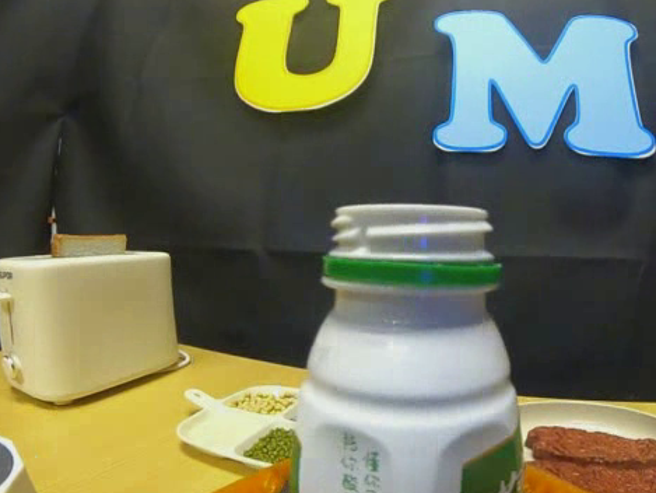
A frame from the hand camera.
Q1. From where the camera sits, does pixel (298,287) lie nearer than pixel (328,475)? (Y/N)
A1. N

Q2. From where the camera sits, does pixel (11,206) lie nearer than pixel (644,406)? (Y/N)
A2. N

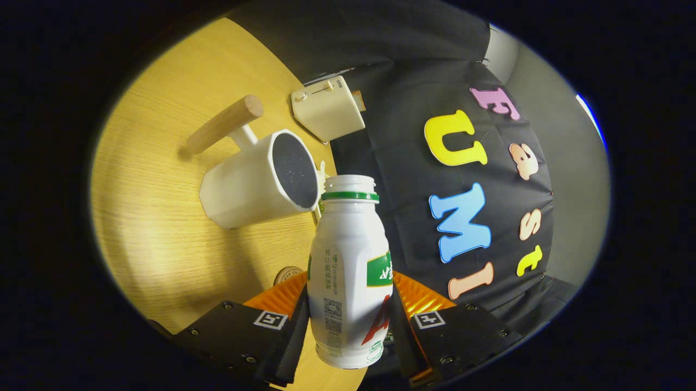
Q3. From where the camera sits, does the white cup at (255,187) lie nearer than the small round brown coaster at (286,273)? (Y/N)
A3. Y

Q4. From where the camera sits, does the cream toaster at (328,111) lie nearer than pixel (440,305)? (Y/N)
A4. N

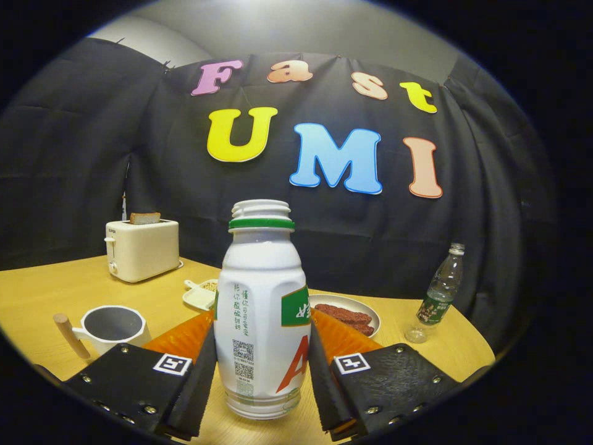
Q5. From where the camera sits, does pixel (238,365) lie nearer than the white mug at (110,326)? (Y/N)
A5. Y

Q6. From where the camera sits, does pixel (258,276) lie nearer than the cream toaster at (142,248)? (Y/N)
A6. Y

